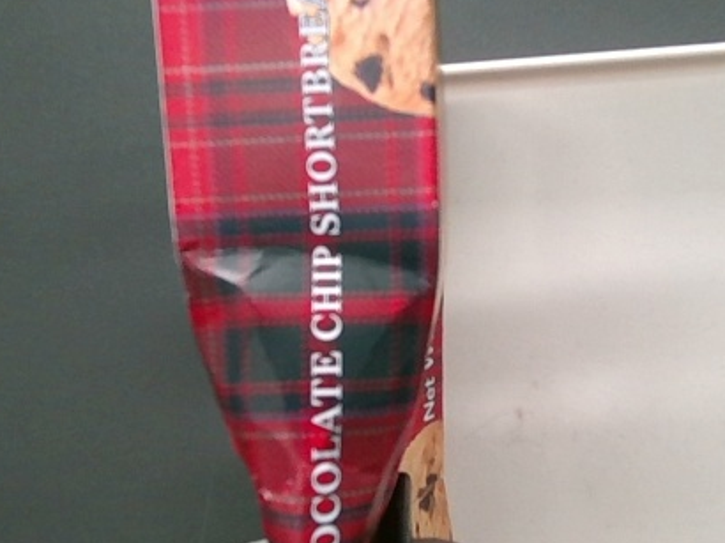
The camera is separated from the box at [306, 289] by 3.3 inches.
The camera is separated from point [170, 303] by 11.2 inches.
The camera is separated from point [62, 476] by 12.0 inches.
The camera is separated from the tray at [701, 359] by 10.5 inches.
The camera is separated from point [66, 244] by 11.3 inches.
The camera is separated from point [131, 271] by 11.2 inches.
